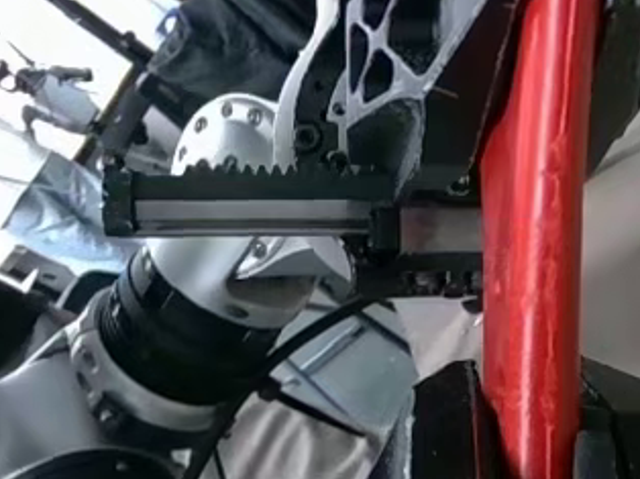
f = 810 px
**Is the spot at 427,155 nearer to the point the photo was taken from than the spot at 82,445?**
yes

**Judge whether the spot at 371,210 lies more than 300 millimetres away from the camera.**
no

**What's the depth to the spot at 581,115? No need to be exact. Write numbers in words.**
seventy-three millimetres

**At what distance from the camera does the spot at 388,100 appear? No need to be exact. Write numbers in words.**
one hundred twelve millimetres

**I'm trying to tell which is farther from the camera, the spot at 402,7 or the spot at 565,113.**
the spot at 402,7

**how far away is the spot at 565,113 from the spot at 82,445
No need to be exact. Write numbers in words.**
two hundred seventy-seven millimetres

